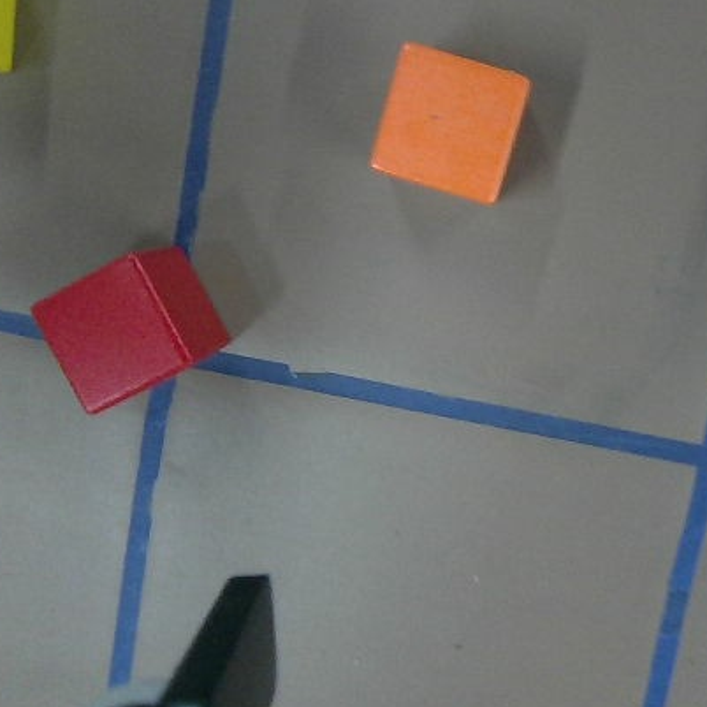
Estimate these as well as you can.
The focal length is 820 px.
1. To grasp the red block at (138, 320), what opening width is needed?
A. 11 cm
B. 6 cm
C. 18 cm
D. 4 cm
B.
